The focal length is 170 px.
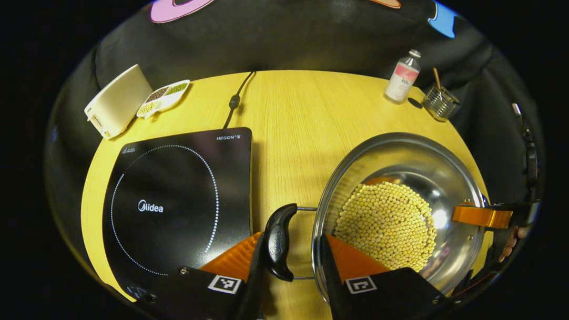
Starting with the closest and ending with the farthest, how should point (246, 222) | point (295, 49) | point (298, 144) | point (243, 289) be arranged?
point (243, 289)
point (246, 222)
point (298, 144)
point (295, 49)

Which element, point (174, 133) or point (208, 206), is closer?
point (208, 206)

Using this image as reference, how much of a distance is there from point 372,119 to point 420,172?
163 millimetres

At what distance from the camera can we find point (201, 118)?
0.299 metres

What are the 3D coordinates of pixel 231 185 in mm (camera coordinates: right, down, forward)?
(-55, 30, 167)

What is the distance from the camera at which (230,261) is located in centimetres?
8.8

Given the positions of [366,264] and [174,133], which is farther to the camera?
[174,133]

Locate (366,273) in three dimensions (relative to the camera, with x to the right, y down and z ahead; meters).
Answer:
(0.047, 0.075, 0.068)

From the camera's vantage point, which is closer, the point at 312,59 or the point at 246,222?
the point at 246,222

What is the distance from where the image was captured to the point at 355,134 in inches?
10.58

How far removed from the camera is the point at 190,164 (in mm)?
182

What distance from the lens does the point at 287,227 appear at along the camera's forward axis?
130mm

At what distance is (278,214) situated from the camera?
13.6 centimetres

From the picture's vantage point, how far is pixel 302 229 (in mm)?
180

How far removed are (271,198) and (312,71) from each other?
430 mm

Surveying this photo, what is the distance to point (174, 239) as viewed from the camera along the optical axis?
0.128 metres

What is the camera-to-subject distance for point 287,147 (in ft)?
0.824

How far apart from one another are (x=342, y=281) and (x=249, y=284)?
5.1 centimetres

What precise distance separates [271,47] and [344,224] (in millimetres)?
480

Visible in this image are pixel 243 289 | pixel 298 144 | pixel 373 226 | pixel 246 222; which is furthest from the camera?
pixel 298 144

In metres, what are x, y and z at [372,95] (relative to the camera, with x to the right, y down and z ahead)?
(0.218, -0.190, 0.357)

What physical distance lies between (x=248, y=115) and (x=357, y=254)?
29.2 cm

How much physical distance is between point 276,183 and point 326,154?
0.294 ft
